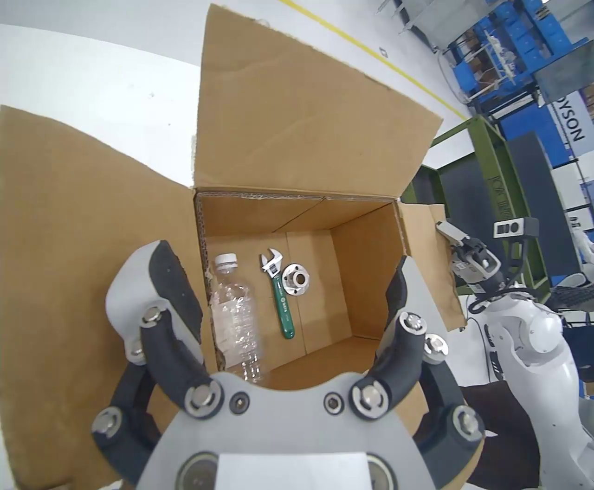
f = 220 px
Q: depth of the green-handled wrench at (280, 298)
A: Around 0.371m.
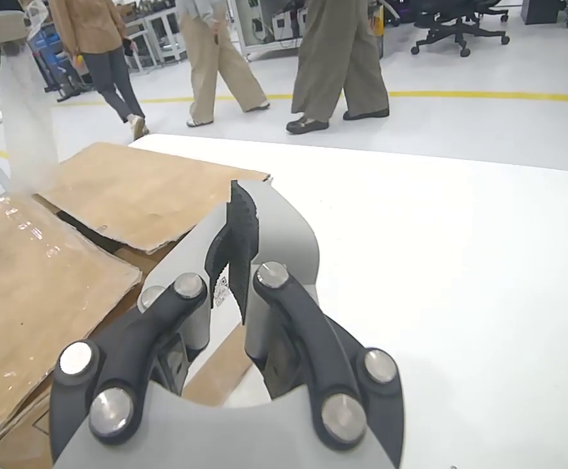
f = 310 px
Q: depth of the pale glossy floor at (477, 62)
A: Around 2.225m.
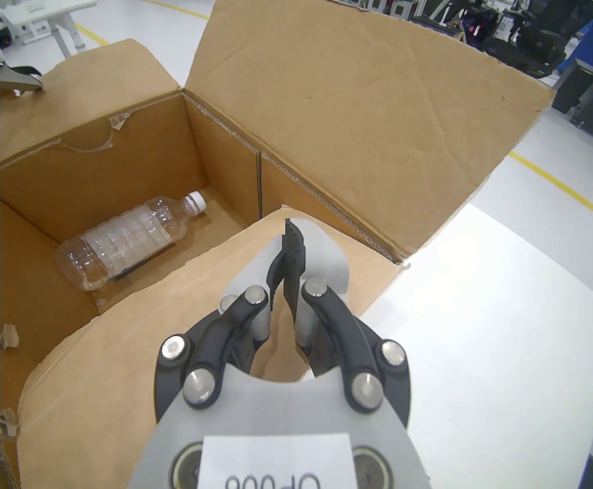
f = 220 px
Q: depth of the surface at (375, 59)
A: Around 0.143m.
